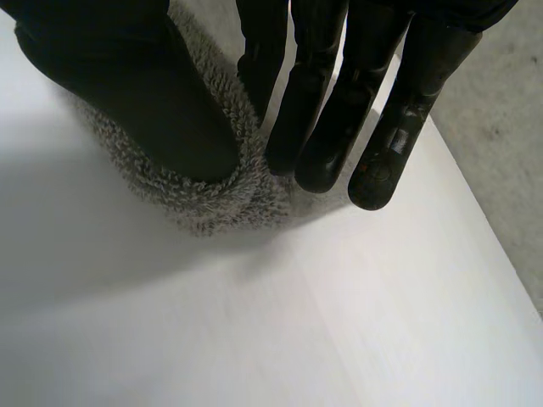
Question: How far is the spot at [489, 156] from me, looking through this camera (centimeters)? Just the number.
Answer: 58.3

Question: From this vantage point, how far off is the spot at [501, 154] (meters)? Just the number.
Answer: 0.572

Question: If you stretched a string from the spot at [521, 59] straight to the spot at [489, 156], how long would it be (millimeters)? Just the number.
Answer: 159

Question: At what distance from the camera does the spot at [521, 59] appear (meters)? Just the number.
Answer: 0.536

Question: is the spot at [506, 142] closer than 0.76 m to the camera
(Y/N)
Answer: Y

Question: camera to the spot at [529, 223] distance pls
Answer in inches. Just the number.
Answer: 22.1

